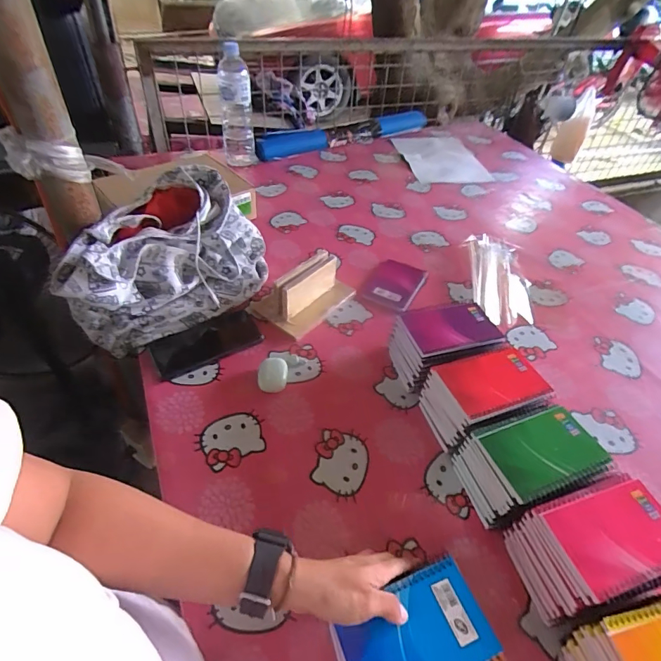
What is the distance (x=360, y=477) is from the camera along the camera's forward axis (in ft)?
1.740

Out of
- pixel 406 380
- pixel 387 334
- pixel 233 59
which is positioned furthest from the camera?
pixel 233 59

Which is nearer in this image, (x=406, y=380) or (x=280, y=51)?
(x=406, y=380)

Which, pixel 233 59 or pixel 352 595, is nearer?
pixel 352 595

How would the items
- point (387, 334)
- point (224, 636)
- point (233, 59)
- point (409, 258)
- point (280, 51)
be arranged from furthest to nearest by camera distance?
point (280, 51) → point (233, 59) → point (409, 258) → point (387, 334) → point (224, 636)

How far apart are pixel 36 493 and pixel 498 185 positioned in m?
1.182

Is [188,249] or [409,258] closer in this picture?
[188,249]

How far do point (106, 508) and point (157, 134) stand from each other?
44.70 inches

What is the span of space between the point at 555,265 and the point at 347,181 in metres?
0.524

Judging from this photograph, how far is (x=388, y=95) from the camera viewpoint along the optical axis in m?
1.315

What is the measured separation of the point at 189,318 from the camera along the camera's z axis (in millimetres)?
675

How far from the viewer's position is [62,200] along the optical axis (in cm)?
58.5

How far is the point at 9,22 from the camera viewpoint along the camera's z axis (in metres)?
0.447

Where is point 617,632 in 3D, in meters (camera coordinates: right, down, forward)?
(0.245, 0.258, 0.359)

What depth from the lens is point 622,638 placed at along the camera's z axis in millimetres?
357

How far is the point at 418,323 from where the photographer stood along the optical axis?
2.037 ft

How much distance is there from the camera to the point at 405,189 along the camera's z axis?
109.2 centimetres

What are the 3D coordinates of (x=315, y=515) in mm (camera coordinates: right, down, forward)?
(-18, 219, 495)

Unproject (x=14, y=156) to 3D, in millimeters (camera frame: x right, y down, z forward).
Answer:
(-406, -223, 538)

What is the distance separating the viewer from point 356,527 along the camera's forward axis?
48.6 centimetres

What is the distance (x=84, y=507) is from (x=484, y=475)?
0.406 m

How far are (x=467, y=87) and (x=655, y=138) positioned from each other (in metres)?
1.031

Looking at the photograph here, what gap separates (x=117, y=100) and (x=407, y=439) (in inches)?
43.22
